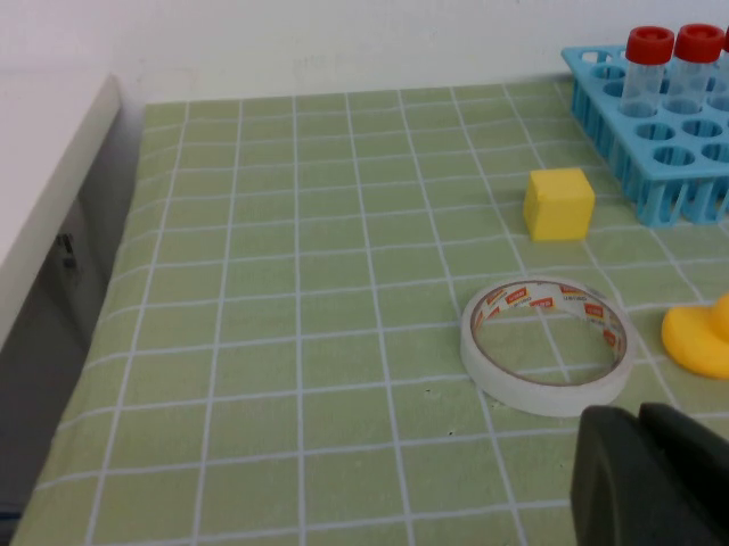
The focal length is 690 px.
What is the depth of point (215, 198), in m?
0.530
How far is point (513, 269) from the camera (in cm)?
45.1
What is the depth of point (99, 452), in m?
0.351
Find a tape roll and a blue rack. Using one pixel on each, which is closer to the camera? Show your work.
Tape roll: pixel (535, 397), depth ≈ 35.5 cm
Blue rack: pixel (666, 158), depth ≈ 46.9 cm
Depths: 35.5 < 46.9
Closer: tape roll
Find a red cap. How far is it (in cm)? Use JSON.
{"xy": [649, 42], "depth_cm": 45.9}
